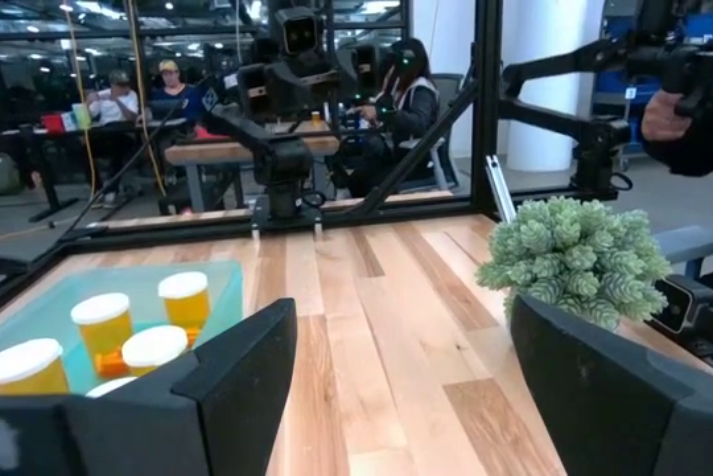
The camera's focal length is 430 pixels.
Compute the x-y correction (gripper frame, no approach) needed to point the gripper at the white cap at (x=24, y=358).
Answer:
I'd say 263 mm to the left and 129 mm down.
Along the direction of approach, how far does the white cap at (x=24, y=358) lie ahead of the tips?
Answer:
About 164 mm.
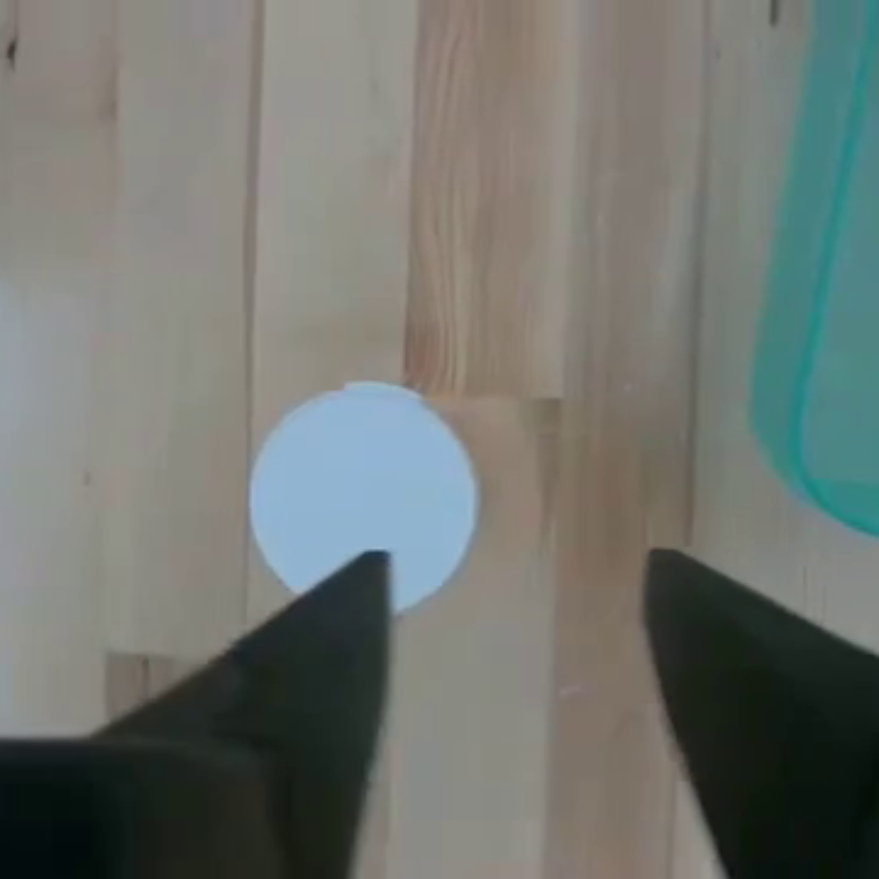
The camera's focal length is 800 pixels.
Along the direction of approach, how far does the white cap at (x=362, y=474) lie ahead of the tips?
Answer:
About 50 mm.
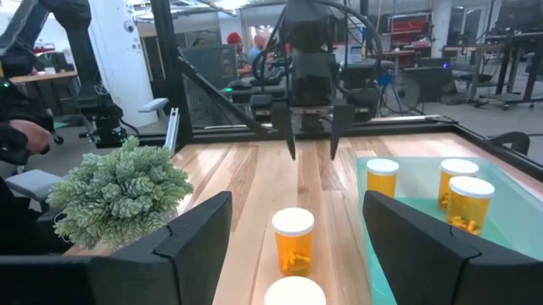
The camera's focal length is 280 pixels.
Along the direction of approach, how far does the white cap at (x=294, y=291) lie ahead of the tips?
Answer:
About 67 mm.
